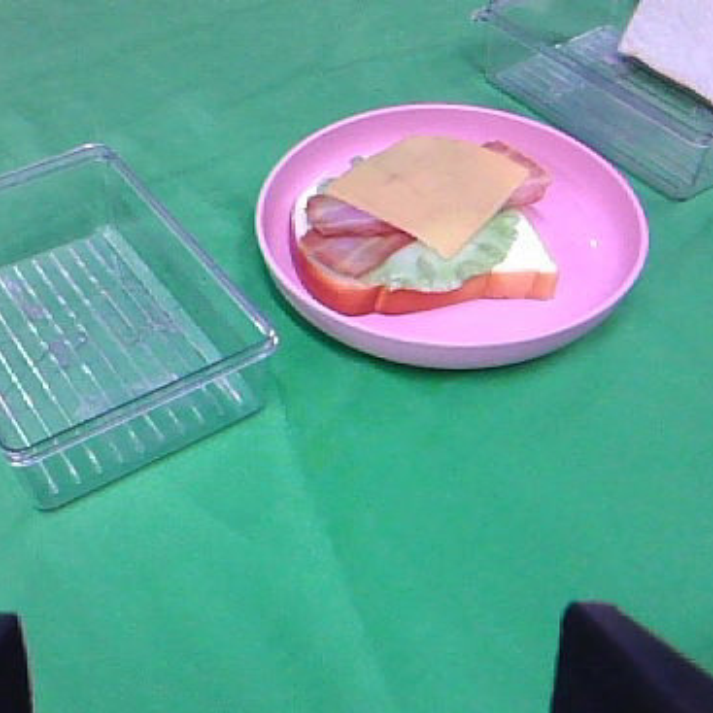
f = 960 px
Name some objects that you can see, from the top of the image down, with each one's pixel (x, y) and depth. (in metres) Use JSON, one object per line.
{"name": "bacon", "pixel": [539, 179], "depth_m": 0.535}
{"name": "tan square slice", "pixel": [441, 191], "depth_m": 0.521}
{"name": "bacon", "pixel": [331, 216], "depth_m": 0.518}
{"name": "pink plate", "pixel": [591, 218], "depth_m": 0.548}
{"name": "bacon", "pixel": [348, 255], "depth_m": 0.504}
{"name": "green lettuce leaf", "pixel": [418, 267], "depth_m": 0.503}
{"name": "bread slice", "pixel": [414, 278], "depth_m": 0.498}

